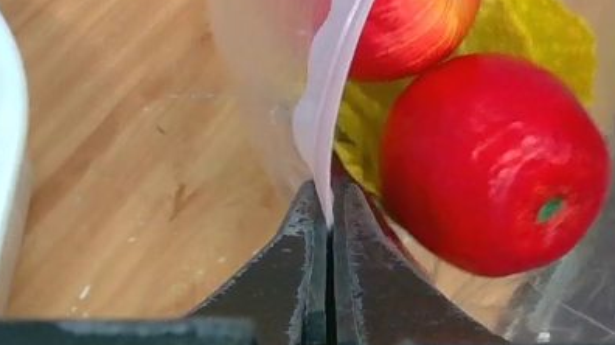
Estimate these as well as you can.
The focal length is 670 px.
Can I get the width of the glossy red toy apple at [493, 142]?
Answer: 7.2cm
